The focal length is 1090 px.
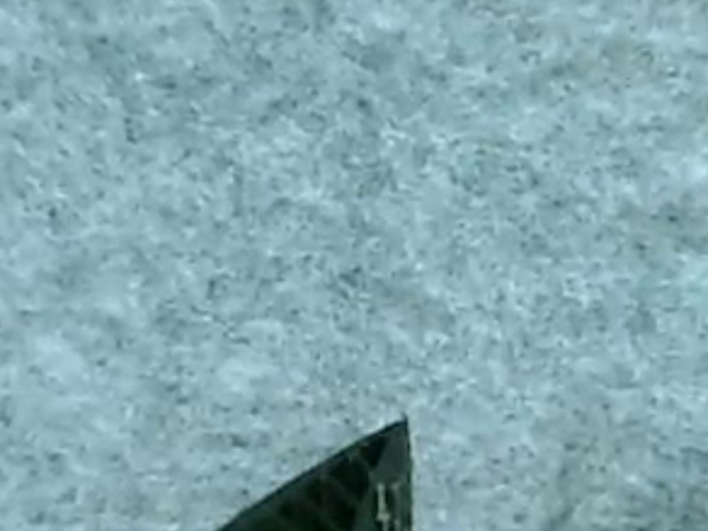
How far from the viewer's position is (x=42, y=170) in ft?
0.447

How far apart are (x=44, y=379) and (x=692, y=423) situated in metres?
0.083

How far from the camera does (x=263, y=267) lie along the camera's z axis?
13.7 cm

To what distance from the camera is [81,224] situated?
0.451ft

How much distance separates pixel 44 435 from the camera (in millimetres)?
145

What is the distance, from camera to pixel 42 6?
131 millimetres

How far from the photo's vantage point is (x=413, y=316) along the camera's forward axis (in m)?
0.137

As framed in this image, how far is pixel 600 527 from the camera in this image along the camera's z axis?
14.3 centimetres

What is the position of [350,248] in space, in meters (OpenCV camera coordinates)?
(0.000, -0.002, 0.136)

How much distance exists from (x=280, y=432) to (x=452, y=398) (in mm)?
23

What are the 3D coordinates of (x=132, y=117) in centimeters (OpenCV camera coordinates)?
(-2.6, -1.7, 13.4)

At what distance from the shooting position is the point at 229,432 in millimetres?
143

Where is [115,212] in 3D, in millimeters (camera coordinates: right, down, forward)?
(-29, -6, 137)

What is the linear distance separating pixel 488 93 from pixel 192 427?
0.057 m

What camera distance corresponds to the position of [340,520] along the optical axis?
0.382 ft

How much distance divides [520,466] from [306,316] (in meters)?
0.034

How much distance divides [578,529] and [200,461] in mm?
51

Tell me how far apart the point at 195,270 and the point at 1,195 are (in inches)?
0.96
